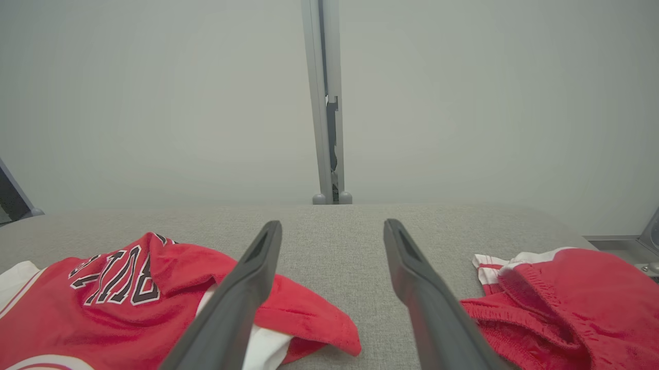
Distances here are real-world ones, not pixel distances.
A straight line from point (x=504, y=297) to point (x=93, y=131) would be 961 mm long.
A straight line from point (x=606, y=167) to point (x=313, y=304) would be 887 mm long.
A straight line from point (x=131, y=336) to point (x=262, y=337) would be 128 mm long.
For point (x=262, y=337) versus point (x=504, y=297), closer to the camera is point (x=262, y=337).
